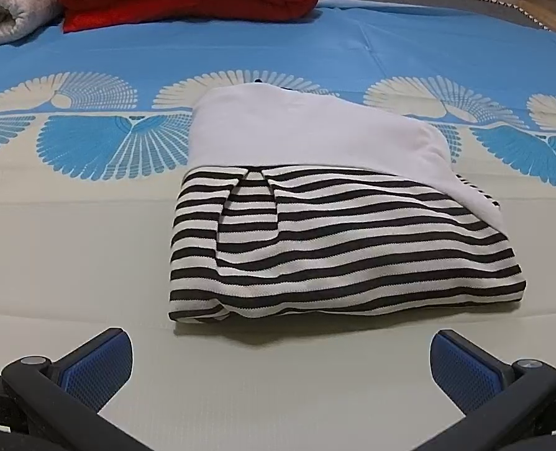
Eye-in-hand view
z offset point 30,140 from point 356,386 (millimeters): 228
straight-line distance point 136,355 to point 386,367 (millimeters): 178
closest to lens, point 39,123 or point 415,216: point 415,216
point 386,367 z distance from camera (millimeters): 310
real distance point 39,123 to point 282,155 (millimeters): 382
